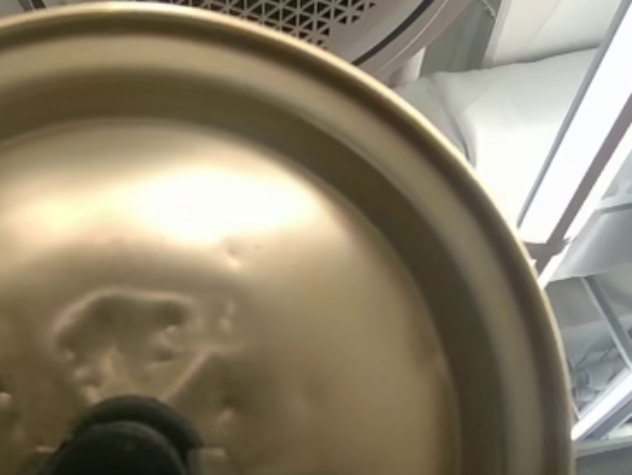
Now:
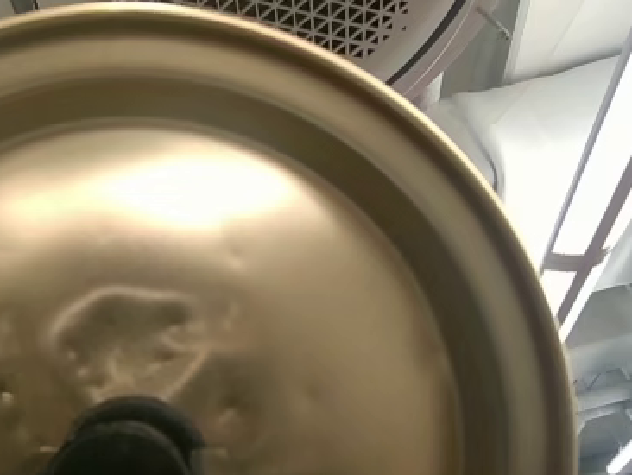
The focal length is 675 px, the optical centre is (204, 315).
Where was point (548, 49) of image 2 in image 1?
[529, 34]
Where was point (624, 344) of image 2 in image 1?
[573, 335]
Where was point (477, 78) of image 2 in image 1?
[458, 57]
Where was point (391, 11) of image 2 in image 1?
out of view
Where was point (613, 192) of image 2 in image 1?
[579, 184]
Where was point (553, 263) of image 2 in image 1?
hidden
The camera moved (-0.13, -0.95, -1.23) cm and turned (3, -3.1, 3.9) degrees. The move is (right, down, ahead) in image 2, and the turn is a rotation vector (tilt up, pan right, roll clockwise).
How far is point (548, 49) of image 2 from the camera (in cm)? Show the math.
In image 1: (529, 34)
Lens distortion: small
Corrected for the turn = (529, 34) rotated by (-3, 3.1, -3.9) degrees = (549, 45)
Parallax in y = 45 - 49 = -4 px, too small to triangulate
Estimated depth: about 213.1 cm
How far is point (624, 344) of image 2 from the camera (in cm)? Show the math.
In image 1: (573, 335)
Lens distortion: small
Corrected for the turn = (573, 335) rotated by (-3, 3.1, -3.9) degrees = (624, 344)
Parallax in x = 624 - 624 = 0 px, too small to triangulate
Estimated depth: about 462.9 cm
